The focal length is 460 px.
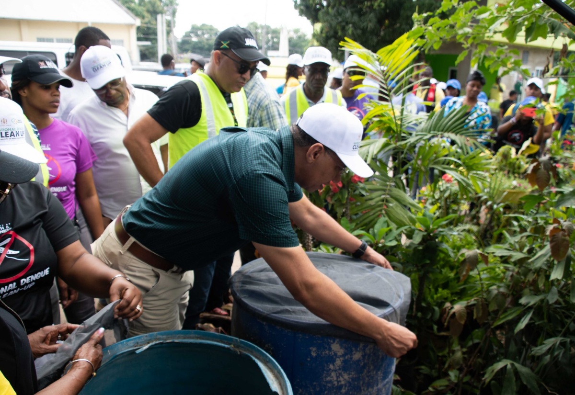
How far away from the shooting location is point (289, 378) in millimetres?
1809

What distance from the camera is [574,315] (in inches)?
90.7

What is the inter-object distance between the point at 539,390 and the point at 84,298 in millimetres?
2479

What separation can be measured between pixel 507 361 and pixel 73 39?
2504cm

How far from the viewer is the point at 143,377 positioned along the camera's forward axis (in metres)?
1.70

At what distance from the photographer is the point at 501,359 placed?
2.47 m

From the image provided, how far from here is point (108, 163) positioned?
2.93m

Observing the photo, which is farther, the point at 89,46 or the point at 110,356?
the point at 89,46

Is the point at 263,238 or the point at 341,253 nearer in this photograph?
the point at 263,238

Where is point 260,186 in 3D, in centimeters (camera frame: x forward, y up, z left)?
(152, 4, 9)

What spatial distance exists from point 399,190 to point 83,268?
79.7 inches

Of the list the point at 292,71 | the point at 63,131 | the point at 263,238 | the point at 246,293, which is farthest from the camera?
the point at 292,71

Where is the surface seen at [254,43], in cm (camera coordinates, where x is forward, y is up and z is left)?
(269, 91, 20)

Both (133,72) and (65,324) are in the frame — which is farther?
(133,72)

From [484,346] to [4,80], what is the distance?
10.1 ft

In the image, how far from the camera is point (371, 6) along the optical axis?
13.3 m

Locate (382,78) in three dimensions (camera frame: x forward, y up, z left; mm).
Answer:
(3250, 848, -673)

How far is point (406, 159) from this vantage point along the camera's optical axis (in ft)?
11.0

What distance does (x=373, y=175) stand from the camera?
122 inches

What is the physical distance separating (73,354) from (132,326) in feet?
2.39

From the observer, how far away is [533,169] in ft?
8.45

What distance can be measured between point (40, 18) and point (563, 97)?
23.4m

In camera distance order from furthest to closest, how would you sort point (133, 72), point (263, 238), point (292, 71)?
point (133, 72) > point (292, 71) > point (263, 238)
